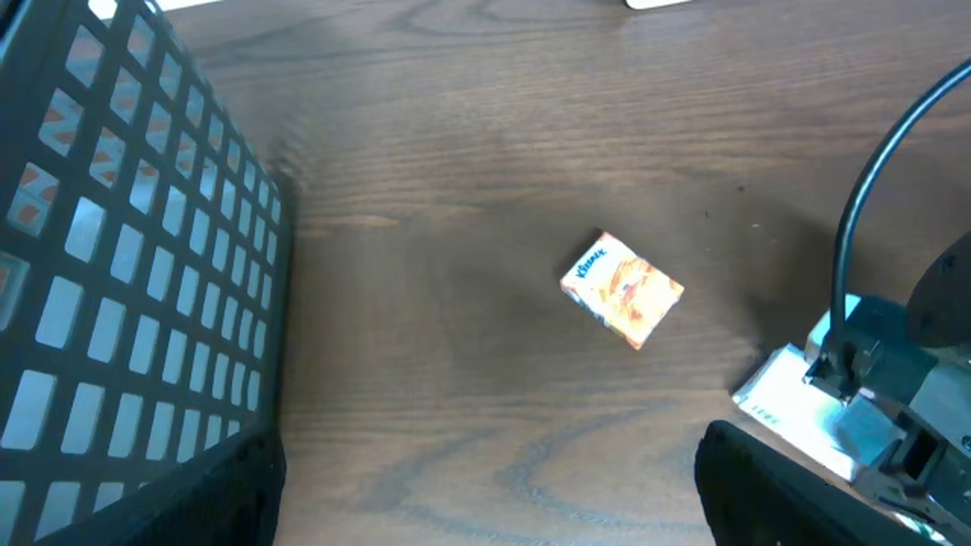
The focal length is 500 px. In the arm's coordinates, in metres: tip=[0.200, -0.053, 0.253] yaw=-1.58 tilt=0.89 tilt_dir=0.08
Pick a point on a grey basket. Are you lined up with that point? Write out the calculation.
Grey basket: at (146, 225)
Spot straight below the gripper: (526, 484)
Gap right in the picture ≈ -0.177 m
Gap up in the picture ≈ 0.109 m
Picture right, in the arm's axes = (cos(yaw), sin(yaw)) = (cos(-1.58), sin(-1.58)) = (-0.009, -1.000)
Picture up, in the arm's axes = (-sin(yaw), cos(yaw)) = (1.000, -0.009)
Move = gap right × picture right + gap up × picture up = -0.177 × (-0.009, -1.000) + 0.109 × (1.000, -0.009) = (0.111, 0.176) m
Goal = tip + move = (0.200, -0.053) + (0.111, 0.176) = (0.311, 0.123) m
Distance to move = √(0.111² + 0.176²) = 0.208 m
Lined up (within 0.02 m)? 0.208 ≥ 0.02, so no
